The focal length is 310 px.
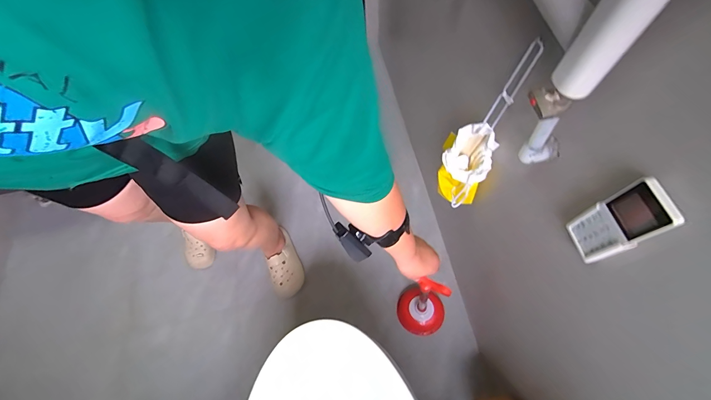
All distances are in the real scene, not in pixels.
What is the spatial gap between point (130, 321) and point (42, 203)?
25.10 inches

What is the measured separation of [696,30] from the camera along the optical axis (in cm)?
31.8

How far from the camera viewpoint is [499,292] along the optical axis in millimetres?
867

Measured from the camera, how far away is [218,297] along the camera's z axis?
3.670 feet

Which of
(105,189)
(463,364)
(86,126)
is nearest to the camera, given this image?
(86,126)

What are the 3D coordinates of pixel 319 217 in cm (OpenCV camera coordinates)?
(-13.8, 6.7, 118.4)

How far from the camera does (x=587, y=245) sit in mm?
425

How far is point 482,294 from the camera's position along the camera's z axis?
3.093ft

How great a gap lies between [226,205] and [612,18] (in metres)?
0.518

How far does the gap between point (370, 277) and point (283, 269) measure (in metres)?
0.304

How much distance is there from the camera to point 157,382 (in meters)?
1.043

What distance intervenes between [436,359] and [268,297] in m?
0.606

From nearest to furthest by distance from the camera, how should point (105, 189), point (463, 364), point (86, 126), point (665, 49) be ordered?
point (86, 126)
point (665, 49)
point (105, 189)
point (463, 364)

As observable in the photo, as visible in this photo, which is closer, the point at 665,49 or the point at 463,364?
the point at 665,49

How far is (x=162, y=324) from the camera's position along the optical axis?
112.6 cm

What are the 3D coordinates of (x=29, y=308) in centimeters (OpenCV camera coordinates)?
(-115.3, 38.4, 110.6)

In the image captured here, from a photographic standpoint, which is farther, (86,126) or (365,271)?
(365,271)

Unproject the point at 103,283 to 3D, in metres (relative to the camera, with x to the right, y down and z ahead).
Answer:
(-0.991, 0.329, 1.227)

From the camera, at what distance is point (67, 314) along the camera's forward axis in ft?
3.742

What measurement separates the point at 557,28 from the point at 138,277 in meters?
1.480

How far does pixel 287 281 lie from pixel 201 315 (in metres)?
0.336

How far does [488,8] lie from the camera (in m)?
0.603

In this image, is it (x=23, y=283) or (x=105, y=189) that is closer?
(x=105, y=189)
